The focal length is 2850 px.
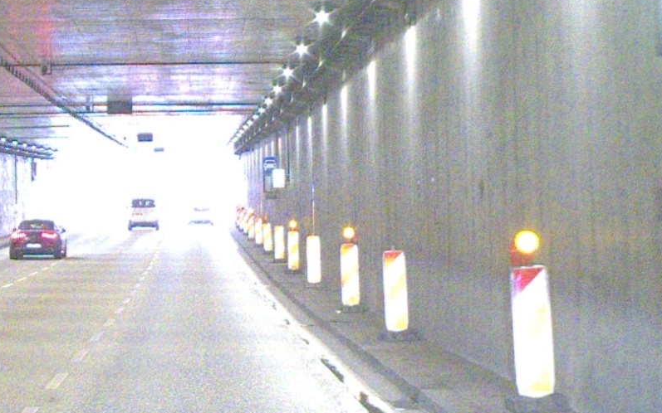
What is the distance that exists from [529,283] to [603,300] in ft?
16.3

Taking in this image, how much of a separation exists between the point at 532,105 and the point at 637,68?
686cm

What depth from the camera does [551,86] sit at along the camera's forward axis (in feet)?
84.2

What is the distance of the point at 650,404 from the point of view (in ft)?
65.2

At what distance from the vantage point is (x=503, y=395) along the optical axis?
2525cm

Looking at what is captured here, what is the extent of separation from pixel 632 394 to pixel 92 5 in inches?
1045

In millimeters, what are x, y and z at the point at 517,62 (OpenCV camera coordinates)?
(1867, -1437, 28652)

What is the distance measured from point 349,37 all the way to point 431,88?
1490cm

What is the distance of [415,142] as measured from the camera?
43224 millimetres

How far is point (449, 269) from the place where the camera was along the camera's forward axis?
37.4 metres

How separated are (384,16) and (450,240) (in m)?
9.61

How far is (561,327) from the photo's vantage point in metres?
22.9

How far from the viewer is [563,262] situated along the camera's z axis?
22950mm

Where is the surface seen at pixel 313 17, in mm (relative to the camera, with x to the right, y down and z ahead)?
(-308, -3271, 49541)

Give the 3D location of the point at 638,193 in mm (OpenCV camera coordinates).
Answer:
(2200, -90, 20506)

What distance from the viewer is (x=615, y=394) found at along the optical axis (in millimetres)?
21503

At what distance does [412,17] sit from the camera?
41.3 m
